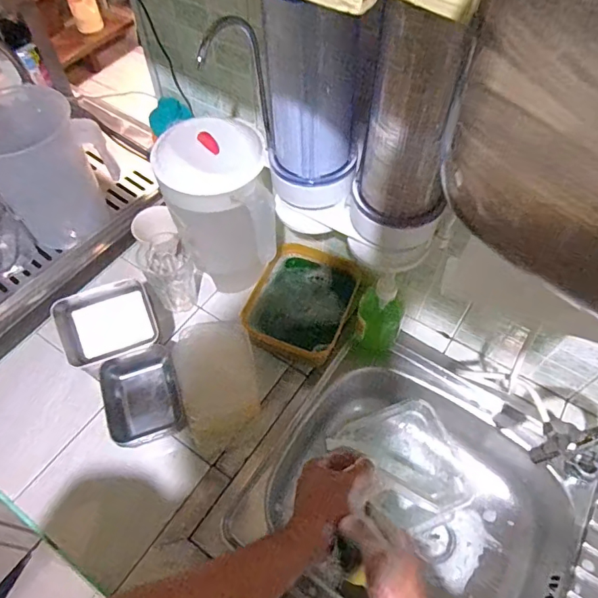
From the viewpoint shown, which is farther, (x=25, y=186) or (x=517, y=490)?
(x=25, y=186)

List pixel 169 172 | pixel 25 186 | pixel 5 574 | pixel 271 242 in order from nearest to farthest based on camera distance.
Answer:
1. pixel 169 172
2. pixel 271 242
3. pixel 25 186
4. pixel 5 574

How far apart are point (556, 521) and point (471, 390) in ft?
0.716

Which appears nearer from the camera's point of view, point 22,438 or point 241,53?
point 241,53

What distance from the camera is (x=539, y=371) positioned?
2.434ft

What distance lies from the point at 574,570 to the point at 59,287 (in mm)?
979

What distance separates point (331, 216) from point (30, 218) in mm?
649

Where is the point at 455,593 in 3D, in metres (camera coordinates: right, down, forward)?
(0.242, 0.455, 0.724)

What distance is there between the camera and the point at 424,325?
81.7 centimetres

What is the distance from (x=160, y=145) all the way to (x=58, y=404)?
1.473 feet

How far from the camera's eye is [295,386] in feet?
2.496

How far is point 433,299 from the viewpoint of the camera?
76.5cm

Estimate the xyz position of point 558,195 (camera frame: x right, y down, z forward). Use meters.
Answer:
(0.066, -0.026, 0.119)

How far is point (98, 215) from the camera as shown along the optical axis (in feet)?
3.356

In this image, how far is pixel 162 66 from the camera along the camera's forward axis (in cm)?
73.5

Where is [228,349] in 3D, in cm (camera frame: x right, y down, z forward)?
(-11.5, 8.2, 76.3)

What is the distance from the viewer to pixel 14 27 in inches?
44.83

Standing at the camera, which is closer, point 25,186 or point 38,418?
point 38,418

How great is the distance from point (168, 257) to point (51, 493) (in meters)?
0.399

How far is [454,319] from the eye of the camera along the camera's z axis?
2.529 ft

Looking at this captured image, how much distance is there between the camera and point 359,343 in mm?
781

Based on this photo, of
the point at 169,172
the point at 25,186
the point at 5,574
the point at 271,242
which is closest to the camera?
the point at 169,172

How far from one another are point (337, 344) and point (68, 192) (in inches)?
24.58
